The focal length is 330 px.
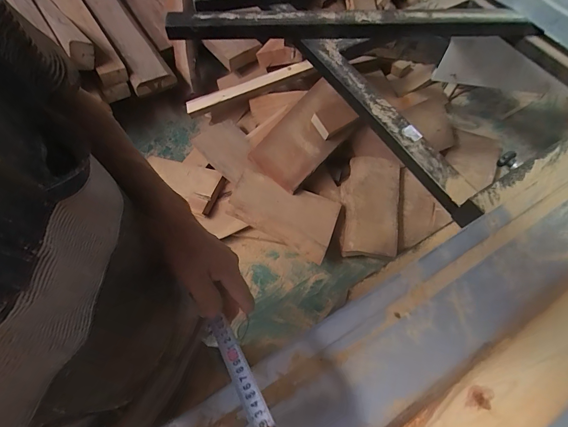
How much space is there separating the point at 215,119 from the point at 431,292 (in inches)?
56.27

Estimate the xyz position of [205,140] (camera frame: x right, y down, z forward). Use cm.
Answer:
(-36.7, -34.2, 156.2)

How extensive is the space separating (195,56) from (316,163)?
993 mm

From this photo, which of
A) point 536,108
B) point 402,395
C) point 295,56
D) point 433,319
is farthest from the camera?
point 536,108

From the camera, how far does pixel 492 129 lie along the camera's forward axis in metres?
1.67

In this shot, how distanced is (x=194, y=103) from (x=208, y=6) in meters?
0.76

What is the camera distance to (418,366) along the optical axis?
1.591 feet

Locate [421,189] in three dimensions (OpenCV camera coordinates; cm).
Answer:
(58.7, -10.3, 142.4)

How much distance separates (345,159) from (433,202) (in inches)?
16.73

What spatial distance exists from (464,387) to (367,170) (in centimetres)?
109.4

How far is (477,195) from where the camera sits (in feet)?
2.04

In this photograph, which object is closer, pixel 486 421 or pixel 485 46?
pixel 486 421

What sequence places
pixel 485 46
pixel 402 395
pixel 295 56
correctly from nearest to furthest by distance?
pixel 402 395, pixel 485 46, pixel 295 56

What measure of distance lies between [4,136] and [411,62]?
1638 millimetres

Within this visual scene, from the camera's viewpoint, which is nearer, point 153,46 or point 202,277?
point 202,277

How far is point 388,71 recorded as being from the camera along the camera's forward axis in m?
1.67

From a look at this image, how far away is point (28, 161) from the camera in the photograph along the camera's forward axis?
24.8 centimetres

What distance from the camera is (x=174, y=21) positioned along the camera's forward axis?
841 millimetres

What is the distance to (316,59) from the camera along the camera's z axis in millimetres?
857

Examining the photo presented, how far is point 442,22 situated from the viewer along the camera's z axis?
811 millimetres

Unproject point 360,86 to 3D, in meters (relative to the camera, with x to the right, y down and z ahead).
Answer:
(0.182, -0.301, 0.797)

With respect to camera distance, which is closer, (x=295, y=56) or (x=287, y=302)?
(x=287, y=302)

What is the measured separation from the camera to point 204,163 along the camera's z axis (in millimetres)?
1521
